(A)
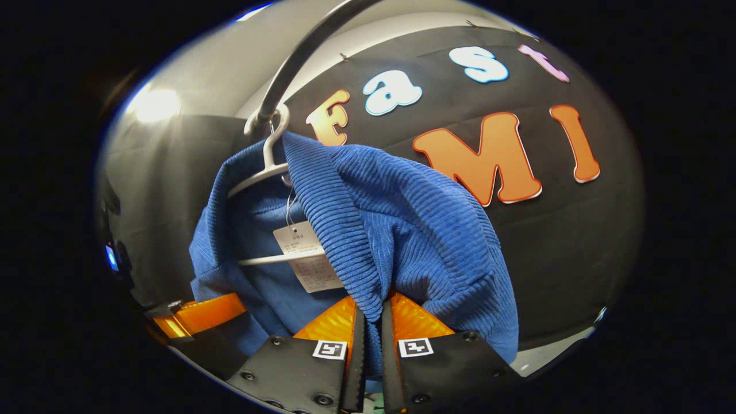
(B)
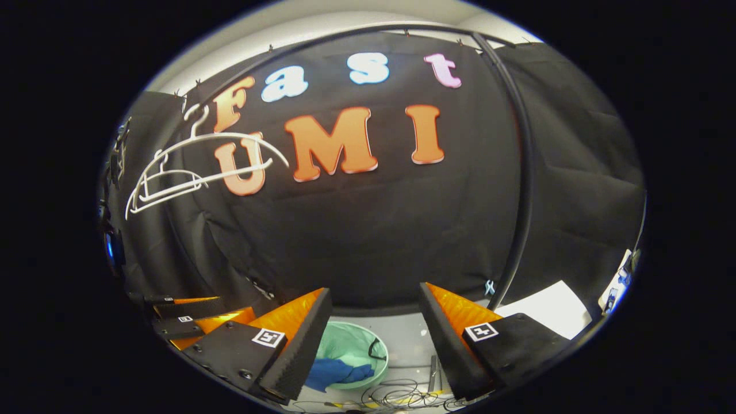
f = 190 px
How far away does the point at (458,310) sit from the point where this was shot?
98 mm.

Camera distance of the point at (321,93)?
637 mm.

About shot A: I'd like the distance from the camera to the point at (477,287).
90 mm.

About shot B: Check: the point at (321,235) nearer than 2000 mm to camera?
Yes.

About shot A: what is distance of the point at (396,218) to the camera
127 mm.

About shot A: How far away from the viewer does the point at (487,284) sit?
88 mm.

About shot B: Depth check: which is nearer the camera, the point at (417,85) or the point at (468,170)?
The point at (417,85).

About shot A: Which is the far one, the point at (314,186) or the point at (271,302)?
The point at (271,302).

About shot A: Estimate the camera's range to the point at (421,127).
544 mm.

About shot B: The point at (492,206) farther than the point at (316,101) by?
247 mm.

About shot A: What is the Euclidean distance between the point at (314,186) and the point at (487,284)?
137 mm.

